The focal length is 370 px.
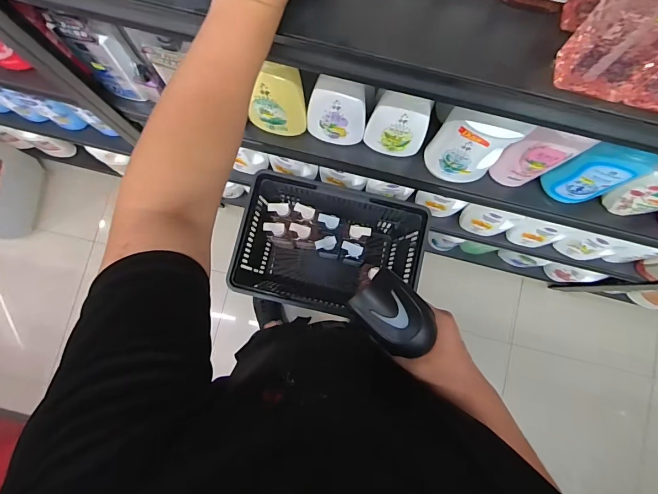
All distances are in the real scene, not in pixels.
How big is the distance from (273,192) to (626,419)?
5.574 ft

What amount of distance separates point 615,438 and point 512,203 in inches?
55.31

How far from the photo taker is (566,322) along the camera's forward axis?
5.233ft

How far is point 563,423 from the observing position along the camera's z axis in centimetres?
158.4

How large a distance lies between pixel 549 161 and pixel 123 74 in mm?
758

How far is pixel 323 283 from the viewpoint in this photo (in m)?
1.205

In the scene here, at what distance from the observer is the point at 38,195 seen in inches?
66.05

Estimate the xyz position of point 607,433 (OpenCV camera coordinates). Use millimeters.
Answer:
(1157, 774, 1553)

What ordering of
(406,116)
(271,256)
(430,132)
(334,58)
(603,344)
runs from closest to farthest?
1. (334,58)
2. (406,116)
3. (430,132)
4. (271,256)
5. (603,344)

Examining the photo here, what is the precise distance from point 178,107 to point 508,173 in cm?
60.5

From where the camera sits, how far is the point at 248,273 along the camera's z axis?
3.542 feet

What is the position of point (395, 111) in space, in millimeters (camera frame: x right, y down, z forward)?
(111, -227, 625)

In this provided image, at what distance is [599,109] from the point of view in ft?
1.388

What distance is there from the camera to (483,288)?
1774 mm

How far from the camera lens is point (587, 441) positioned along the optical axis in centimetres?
153.7

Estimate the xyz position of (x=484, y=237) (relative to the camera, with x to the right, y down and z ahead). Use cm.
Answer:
(45.7, -2.8, 109.5)

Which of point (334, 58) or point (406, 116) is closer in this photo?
point (334, 58)

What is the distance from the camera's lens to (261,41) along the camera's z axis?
1.217ft

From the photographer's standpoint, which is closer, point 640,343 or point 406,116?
point 406,116

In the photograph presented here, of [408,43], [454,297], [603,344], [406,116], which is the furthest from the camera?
[454,297]

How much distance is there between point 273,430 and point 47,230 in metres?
1.854

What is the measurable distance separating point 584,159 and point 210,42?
60.2 centimetres

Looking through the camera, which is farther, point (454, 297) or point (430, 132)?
point (454, 297)
